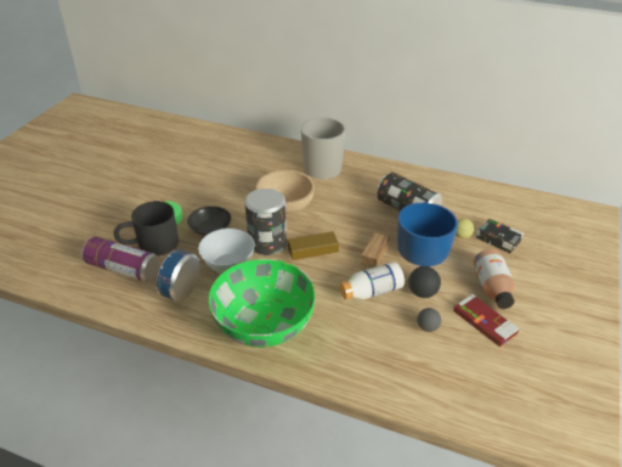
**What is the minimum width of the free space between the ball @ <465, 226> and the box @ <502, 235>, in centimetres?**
0.7

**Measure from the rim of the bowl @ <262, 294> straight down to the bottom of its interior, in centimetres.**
6.5

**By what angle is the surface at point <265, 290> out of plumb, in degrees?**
43

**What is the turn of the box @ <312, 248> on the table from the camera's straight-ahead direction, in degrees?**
74

